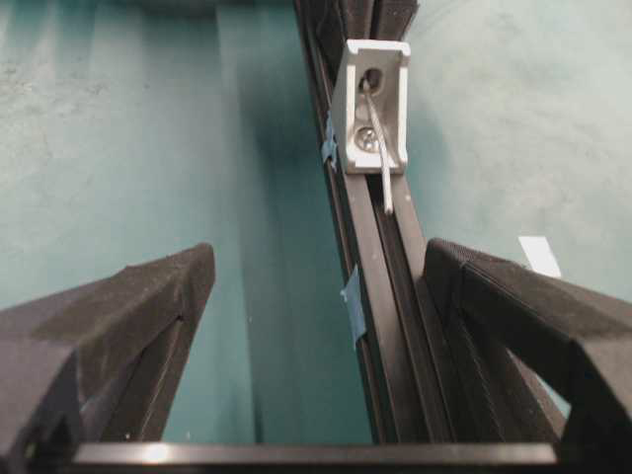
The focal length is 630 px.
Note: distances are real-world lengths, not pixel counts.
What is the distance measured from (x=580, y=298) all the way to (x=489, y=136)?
6.34 inches

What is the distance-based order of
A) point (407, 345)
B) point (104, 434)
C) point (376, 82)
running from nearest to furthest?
point (104, 434) < point (407, 345) < point (376, 82)

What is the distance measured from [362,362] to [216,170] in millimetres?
100

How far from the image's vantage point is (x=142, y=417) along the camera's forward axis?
0.125m

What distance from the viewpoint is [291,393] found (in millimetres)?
178

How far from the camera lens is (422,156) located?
0.250 meters

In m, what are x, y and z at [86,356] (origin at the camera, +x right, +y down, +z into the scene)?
(-0.032, 0.018, 0.091)

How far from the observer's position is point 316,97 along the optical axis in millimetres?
227

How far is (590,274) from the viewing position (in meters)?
0.223

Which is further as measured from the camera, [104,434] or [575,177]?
[575,177]

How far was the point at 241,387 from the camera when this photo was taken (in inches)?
6.97

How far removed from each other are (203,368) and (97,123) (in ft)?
0.360

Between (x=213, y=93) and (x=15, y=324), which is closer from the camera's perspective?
(x=15, y=324)

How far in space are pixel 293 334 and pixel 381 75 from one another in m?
0.083

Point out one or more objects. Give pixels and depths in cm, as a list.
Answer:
- black rail (380, 296): 15.9 cm

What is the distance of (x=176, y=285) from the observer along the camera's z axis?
0.135 meters

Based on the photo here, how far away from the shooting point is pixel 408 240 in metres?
0.172

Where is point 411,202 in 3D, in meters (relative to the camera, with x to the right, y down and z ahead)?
(0.031, -0.009, 0.182)
